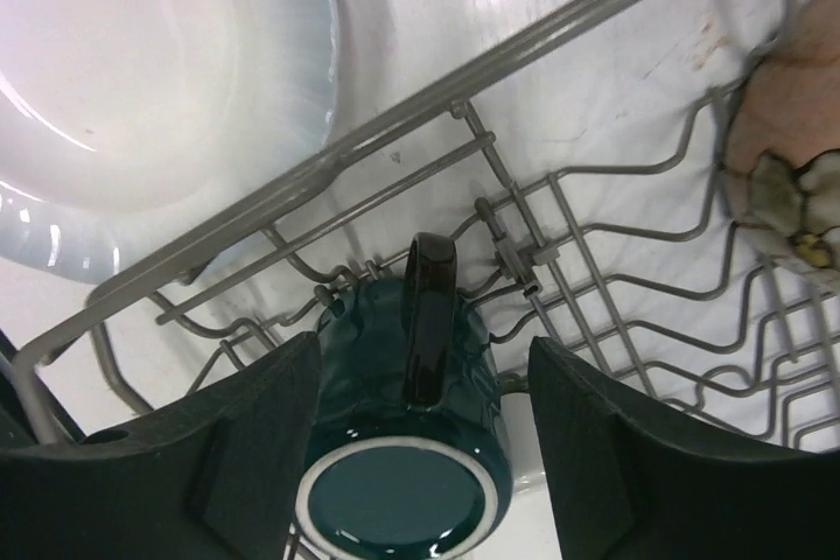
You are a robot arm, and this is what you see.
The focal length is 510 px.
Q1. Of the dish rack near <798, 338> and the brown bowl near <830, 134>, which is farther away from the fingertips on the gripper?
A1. the dish rack

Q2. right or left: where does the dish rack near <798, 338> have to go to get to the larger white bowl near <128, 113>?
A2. left

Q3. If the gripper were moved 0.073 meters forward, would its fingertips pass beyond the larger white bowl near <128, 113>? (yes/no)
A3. no

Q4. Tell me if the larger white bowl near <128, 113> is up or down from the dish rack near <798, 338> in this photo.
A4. up

